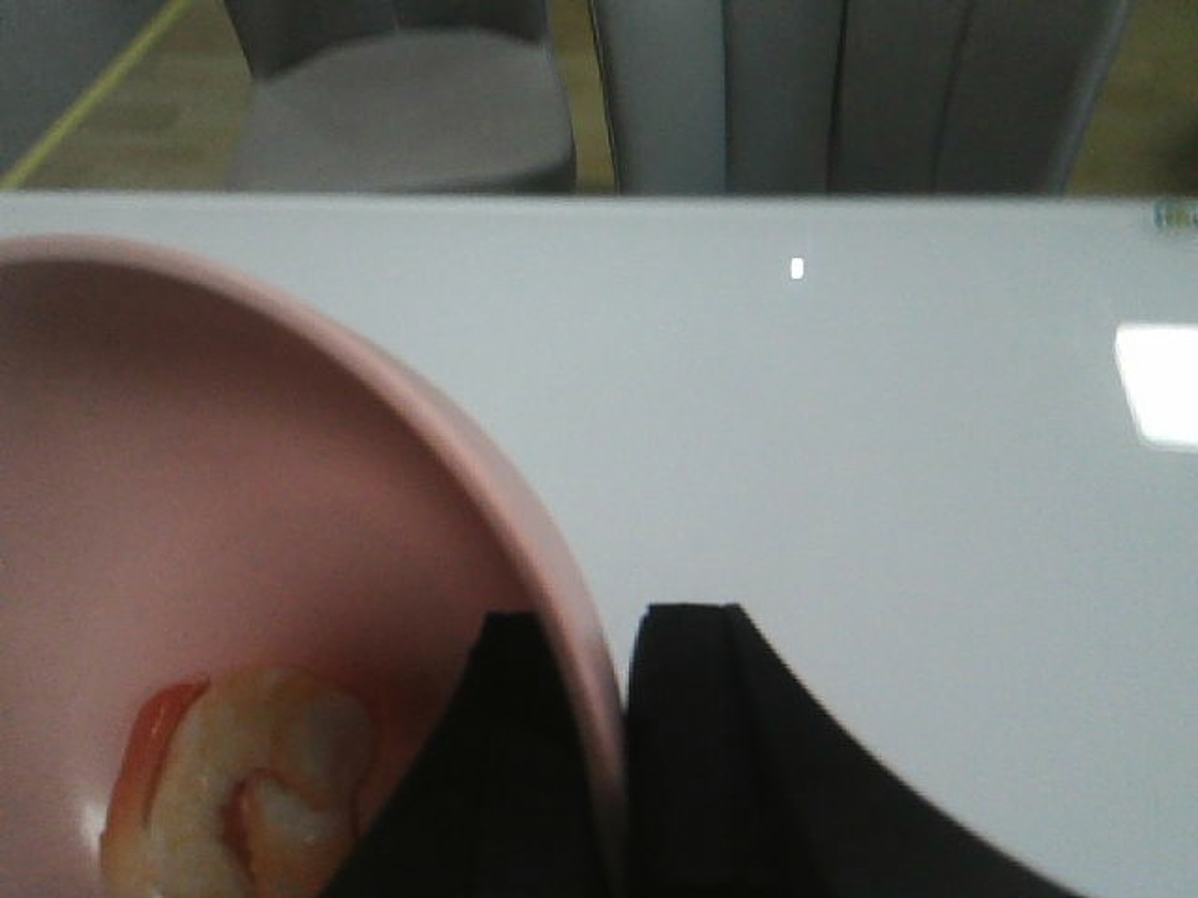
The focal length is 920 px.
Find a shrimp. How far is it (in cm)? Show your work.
Pixel: (234, 796)
Edges: (116, 782), (360, 782)
Span in pixels = 360 - 116 = 244 px
Physical span ≈ 4.0 cm
Depth = focal length * physical span / span in pixels = 920 * 4.0 / 244 = 15.1 cm
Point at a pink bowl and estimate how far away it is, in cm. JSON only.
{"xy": [234, 487], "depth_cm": 14.1}
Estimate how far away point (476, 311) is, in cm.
53.3
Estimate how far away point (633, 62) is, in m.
0.921
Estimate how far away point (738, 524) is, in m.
0.421
